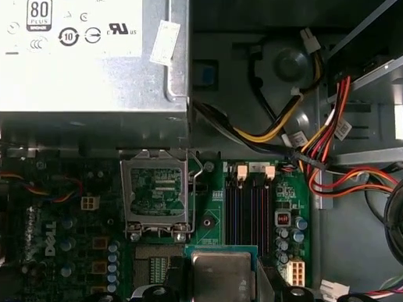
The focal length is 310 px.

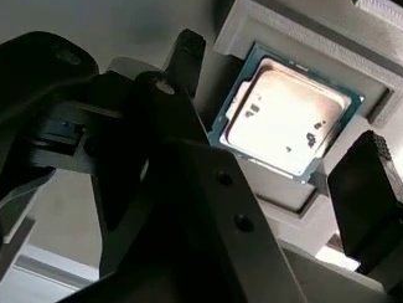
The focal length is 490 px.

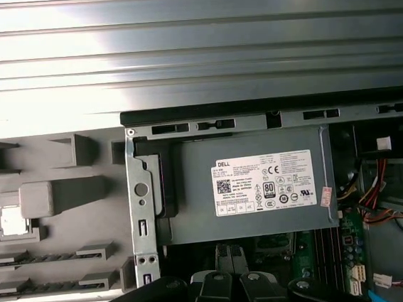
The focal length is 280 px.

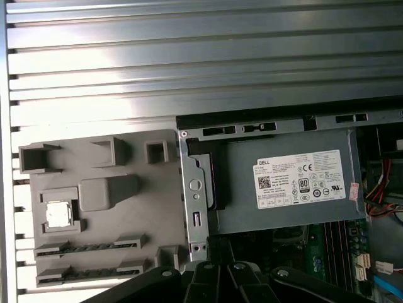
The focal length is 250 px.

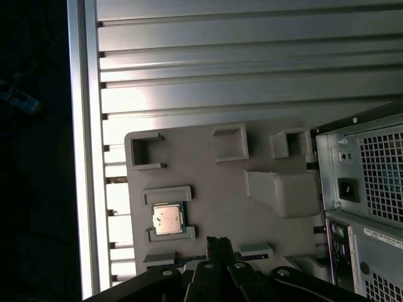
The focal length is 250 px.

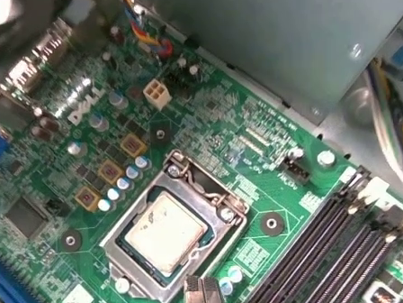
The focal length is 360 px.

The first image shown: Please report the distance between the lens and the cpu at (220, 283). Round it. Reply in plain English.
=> In camera coordinates, the cpu at (220, 283) has a depth of 6 inches.
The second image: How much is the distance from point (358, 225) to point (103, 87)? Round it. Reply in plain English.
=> Going straight from point (358, 225) to point (103, 87) covers 3 inches.
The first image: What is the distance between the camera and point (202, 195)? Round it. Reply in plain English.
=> The distance between the lens and point (202, 195) is 10 inches.
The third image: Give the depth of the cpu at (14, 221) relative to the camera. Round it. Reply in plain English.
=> The distance from the camera to the cpu at (14, 221) is 14 inches.
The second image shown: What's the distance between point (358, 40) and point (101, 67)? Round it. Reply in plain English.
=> The straight-line distance between point (358, 40) and point (101, 67) is 3 inches.
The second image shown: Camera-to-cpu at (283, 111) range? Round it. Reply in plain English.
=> From where the picture was taken, the cpu at (283, 111) is about 6 inches away.
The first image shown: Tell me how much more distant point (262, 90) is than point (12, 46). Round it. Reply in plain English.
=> The range offset of point (262, 90) beyond point (12, 46) is 6 inches.
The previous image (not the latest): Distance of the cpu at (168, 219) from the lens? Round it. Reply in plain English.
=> The cpu at (168, 219) lies at roughly 11 inches from the camera.
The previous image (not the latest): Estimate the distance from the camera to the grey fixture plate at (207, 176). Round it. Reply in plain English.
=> The distance from the camera to the grey fixture plate at (207, 176) is 12 inches.
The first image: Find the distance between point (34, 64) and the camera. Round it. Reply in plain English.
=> The scene depth at point (34, 64) is 4 inches.
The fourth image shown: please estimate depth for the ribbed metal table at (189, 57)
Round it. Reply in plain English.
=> The z-distance from the camera to the ribbed metal table at (189, 57) is 15 inches.
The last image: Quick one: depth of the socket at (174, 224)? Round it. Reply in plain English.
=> By my estimate, the socket at (174, 224) is 7 inches from the camera.
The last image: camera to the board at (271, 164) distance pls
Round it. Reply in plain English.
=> From where the picture was taken, the board at (271, 164) is about 7 inches away.
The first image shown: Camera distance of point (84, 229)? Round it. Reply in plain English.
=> The camera is separated from point (84, 229) by 9 inches.
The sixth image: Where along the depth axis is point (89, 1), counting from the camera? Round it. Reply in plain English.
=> The range from the camera to point (89, 1) is 7 inches.
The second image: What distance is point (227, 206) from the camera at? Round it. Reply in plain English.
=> Relative to the camera, point (227, 206) sits at a depth of 3 inches.
